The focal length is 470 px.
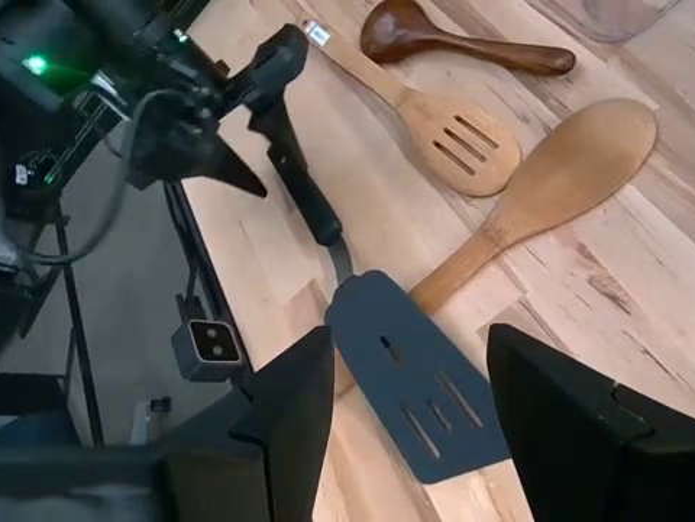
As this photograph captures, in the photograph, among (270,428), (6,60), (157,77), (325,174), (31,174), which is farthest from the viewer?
(31,174)

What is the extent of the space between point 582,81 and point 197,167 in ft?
0.96

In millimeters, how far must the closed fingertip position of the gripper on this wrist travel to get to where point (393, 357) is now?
217

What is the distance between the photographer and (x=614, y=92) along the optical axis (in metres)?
0.29

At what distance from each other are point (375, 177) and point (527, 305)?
0.16 meters

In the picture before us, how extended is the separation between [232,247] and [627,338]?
1.151 feet

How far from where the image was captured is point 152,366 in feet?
6.05

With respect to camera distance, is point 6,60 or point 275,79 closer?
point 6,60

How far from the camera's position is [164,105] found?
0.32 m

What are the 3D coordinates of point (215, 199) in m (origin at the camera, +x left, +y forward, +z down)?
(0.139, 0.505, -0.065)

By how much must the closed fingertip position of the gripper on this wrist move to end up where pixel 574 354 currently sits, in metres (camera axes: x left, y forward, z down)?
(-0.119, 0.165, 0.037)

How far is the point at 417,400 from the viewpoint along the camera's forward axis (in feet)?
1.02

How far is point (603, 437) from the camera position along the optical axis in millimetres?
60

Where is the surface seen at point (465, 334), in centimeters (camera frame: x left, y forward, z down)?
(-8.0, 31.4, 5.0)

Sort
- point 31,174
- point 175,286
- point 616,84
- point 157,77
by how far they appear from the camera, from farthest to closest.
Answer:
point 31,174 → point 175,286 → point 157,77 → point 616,84

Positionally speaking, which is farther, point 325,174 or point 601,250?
point 325,174

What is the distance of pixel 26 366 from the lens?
242.1cm

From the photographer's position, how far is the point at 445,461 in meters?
0.30

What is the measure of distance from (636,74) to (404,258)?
19.6 cm

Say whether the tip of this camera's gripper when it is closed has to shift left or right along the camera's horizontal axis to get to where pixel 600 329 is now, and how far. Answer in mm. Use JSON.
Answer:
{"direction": "right", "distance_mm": 132}

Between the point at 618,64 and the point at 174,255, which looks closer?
the point at 618,64

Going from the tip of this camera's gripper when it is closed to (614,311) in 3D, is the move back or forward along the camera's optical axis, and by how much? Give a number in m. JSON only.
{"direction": "forward", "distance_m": 0.157}

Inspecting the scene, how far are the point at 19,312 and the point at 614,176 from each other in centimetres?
295.8

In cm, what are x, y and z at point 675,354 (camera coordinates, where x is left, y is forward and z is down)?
(-17.9, 24.4, 5.1)

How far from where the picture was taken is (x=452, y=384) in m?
0.30

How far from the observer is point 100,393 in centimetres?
200.0
